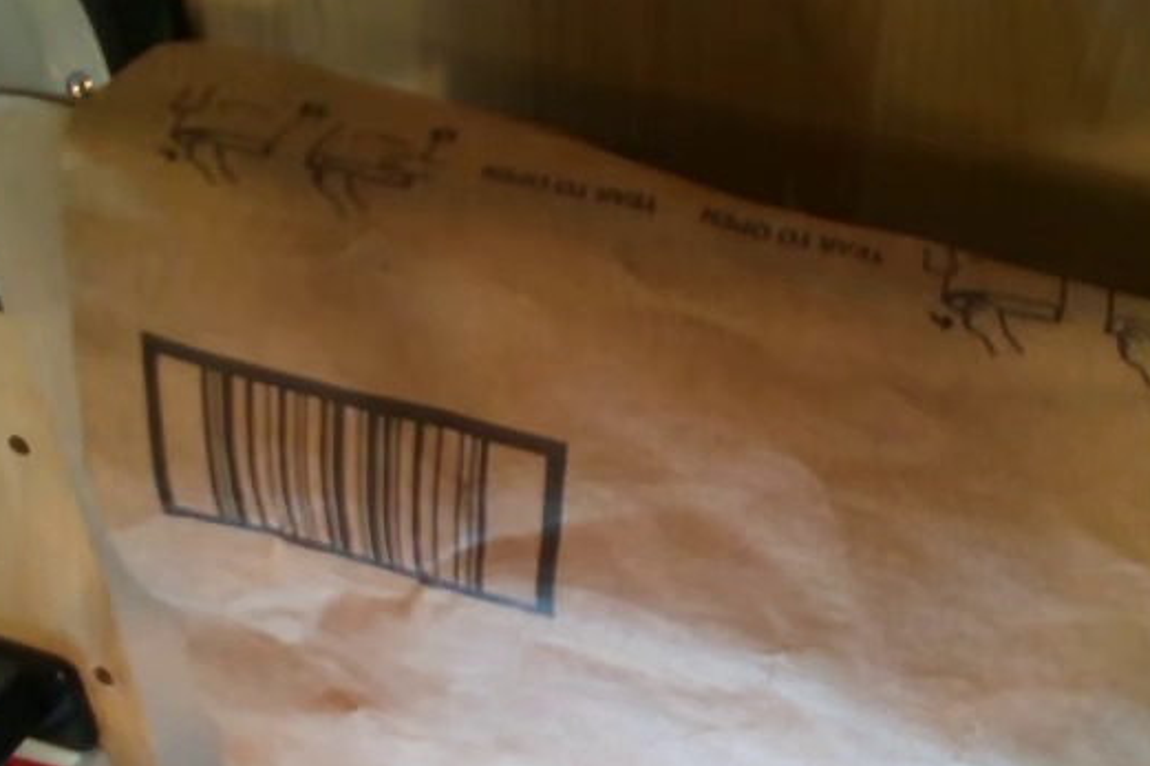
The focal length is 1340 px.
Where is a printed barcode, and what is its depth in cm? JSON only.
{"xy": [391, 484], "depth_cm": 21.8}
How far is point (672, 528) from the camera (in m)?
0.206
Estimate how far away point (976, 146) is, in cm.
26.0
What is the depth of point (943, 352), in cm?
18.5
